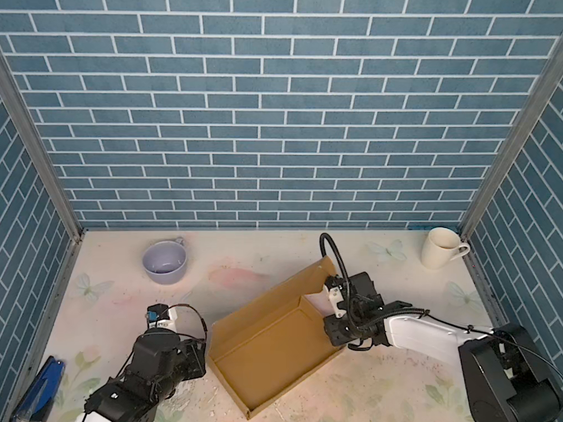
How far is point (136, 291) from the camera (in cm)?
110.4
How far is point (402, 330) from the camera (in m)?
0.664
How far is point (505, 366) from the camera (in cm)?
54.9
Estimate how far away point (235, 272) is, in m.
1.145
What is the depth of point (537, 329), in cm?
97.2
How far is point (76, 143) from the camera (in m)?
1.054
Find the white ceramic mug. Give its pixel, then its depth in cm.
(443, 246), 108.4 cm
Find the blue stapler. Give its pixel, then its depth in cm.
(34, 407), 87.3 cm
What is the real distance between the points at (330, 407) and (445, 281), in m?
0.502
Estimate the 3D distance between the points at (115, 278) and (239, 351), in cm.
41.7
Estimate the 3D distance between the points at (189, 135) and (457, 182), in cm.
75.3
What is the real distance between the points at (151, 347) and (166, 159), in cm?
64.0
